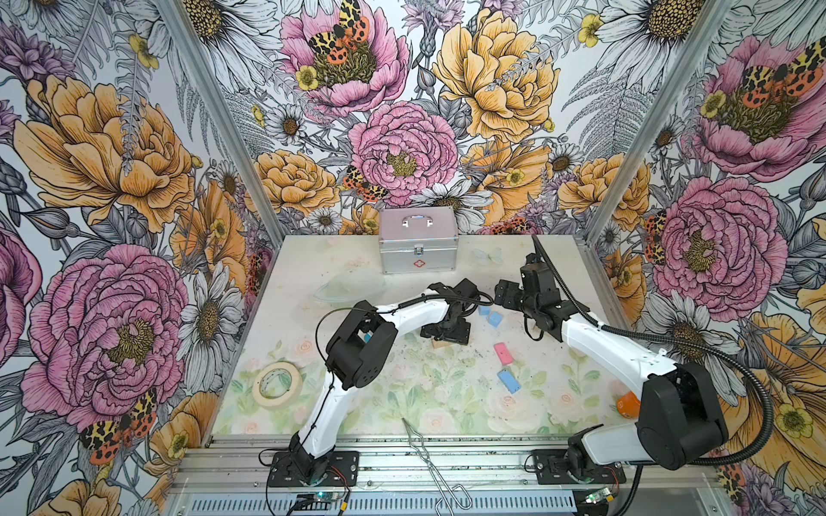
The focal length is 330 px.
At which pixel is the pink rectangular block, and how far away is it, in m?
(506, 358), 0.926 m
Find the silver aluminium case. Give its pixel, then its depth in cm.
(417, 241), 102.1 cm
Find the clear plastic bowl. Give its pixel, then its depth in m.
(354, 284), 1.112 m
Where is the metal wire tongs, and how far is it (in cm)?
(415, 437), 78.2 cm
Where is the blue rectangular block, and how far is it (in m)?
(513, 385), 0.877 m
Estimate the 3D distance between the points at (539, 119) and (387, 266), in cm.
63.9
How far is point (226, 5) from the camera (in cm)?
72.7
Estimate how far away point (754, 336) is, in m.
0.673
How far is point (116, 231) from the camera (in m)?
0.598
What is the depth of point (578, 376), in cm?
90.0
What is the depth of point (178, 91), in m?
0.748
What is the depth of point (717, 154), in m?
0.749
